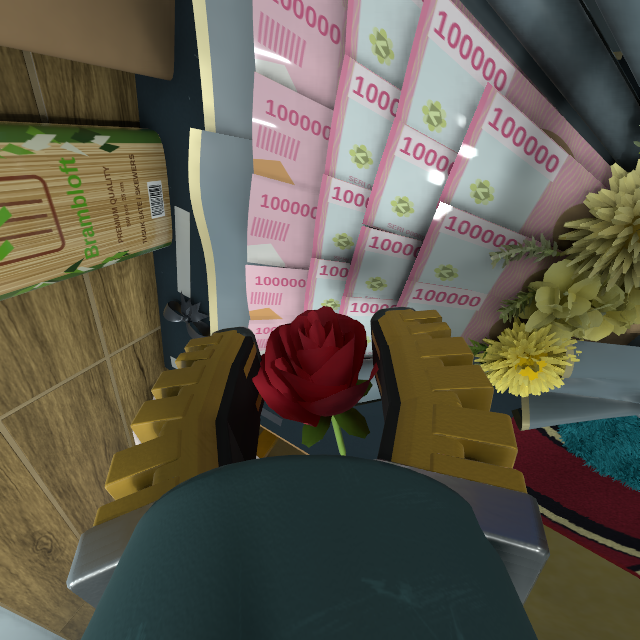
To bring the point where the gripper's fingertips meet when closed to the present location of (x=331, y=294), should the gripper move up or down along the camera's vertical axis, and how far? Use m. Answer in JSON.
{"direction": "up", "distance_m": 0.037}

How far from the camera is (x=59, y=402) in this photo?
1.356ft

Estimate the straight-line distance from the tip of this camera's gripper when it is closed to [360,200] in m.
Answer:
0.12

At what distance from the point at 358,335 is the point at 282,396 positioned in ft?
0.13

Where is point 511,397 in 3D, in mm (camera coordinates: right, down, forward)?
(193, 78, 297)

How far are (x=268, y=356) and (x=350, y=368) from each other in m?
0.03

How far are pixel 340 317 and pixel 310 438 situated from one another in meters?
0.06

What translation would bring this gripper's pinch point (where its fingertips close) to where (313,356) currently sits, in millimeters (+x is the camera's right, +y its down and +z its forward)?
(-1, -5, -12)

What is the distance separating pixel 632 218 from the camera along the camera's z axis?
13.5cm

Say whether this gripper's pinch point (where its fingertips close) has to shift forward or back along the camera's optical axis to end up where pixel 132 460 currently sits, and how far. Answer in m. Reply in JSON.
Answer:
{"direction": "back", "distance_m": 0.049}

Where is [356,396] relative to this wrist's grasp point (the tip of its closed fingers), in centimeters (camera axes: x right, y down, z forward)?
(1.5, 1.0, -0.8)

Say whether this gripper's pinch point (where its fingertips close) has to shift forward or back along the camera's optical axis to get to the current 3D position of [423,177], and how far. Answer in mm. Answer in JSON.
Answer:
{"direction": "forward", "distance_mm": 45}

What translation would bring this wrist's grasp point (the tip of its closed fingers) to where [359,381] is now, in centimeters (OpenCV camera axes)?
(2.1, 1.2, 2.6)

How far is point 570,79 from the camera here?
0.14m

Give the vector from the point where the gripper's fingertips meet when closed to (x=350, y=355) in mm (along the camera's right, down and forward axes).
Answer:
(13, -5, -7)

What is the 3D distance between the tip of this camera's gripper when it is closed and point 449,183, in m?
0.12

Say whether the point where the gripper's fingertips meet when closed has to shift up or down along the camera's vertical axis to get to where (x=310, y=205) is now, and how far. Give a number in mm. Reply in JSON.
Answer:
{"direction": "up", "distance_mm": 96}

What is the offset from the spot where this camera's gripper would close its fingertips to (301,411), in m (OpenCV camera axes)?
(-0.006, 0.020, 0.006)

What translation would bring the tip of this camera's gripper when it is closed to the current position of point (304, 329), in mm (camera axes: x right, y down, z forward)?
(-5, -14, 5)

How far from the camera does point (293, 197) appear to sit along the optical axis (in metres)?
0.20
